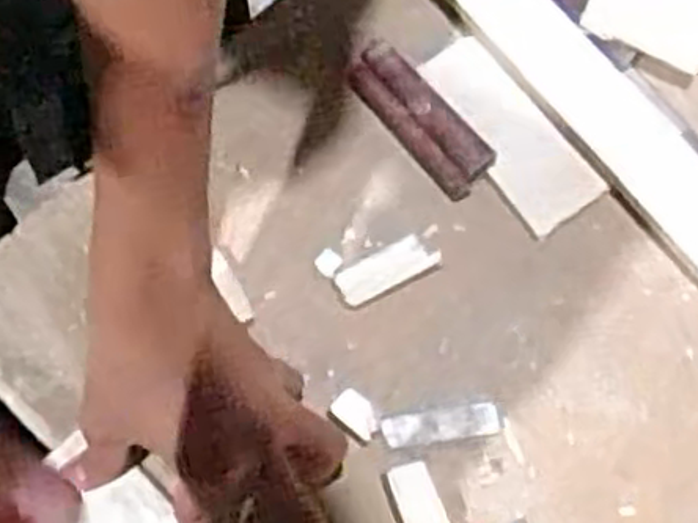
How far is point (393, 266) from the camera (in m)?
0.588
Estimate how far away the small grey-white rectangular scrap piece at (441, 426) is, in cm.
56.6
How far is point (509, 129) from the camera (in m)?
0.617
